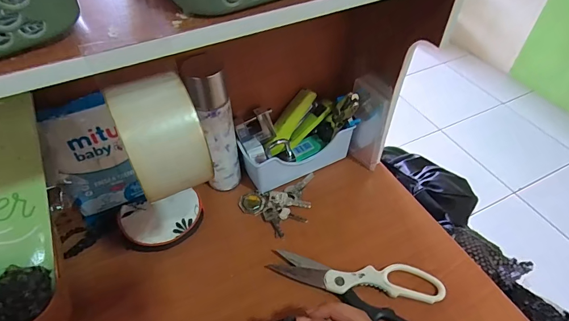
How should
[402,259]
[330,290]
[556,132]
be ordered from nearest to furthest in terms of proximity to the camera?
[330,290], [402,259], [556,132]

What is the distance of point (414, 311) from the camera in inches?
15.73

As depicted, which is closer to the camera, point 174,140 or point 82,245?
point 174,140

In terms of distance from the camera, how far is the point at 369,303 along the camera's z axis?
0.402 metres

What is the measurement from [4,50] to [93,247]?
321 mm

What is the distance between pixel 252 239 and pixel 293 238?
5.2 centimetres

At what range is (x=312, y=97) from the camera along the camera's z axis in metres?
0.505

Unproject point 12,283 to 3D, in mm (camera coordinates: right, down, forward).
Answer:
(-227, 103, 302)

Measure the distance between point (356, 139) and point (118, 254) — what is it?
360 mm

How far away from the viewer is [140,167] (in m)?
0.225

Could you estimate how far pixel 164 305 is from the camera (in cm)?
40.5

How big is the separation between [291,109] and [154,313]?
30.7cm

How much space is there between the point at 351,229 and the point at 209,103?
0.807 ft

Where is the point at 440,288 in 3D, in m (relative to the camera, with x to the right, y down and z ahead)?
(0.178, 0.146, 0.412)

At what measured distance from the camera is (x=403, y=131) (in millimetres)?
1946

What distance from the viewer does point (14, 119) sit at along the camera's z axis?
32.6 centimetres

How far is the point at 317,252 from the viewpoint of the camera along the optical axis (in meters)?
0.456

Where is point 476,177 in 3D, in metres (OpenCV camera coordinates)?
(0.864, 0.078, 1.626)

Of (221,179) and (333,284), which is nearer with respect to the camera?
(333,284)

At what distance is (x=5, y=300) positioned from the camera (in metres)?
0.303

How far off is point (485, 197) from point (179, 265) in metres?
1.538

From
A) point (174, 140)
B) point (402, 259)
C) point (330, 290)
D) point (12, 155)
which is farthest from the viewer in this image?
point (402, 259)
